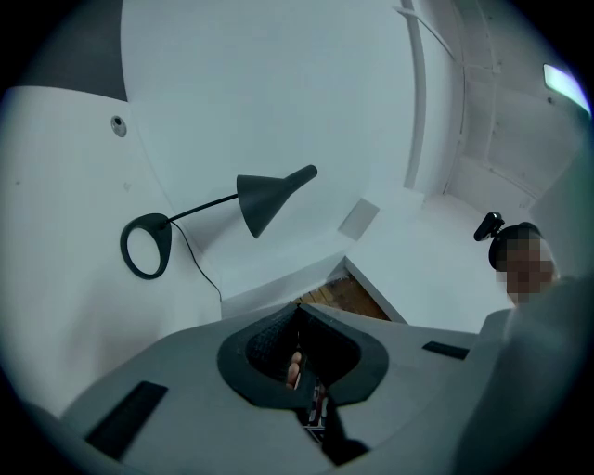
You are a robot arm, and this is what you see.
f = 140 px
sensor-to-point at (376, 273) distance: 566 millimetres
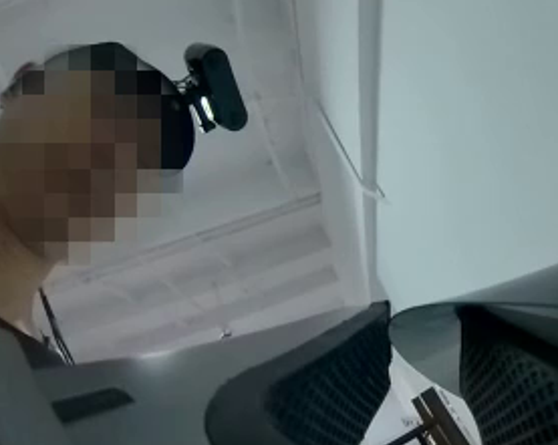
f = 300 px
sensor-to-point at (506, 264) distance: 525 millimetres
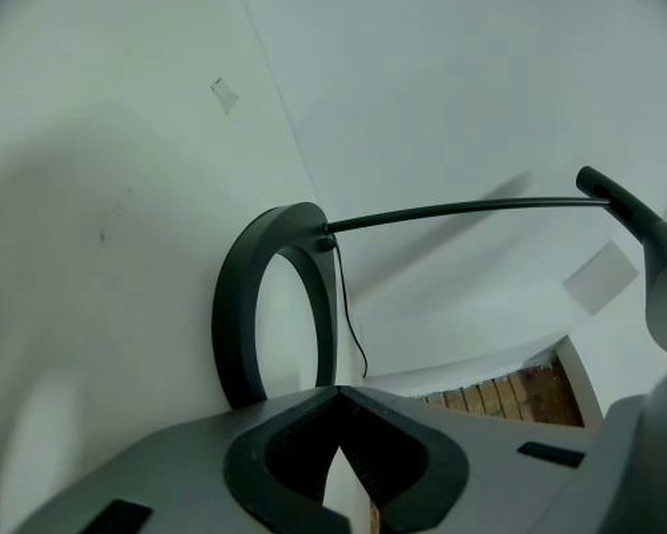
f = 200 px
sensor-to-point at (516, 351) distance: 376 millimetres
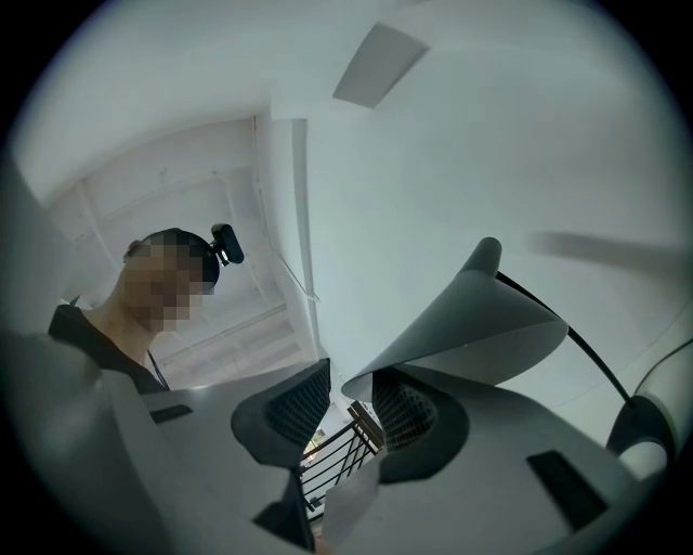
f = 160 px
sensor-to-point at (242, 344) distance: 2839 millimetres
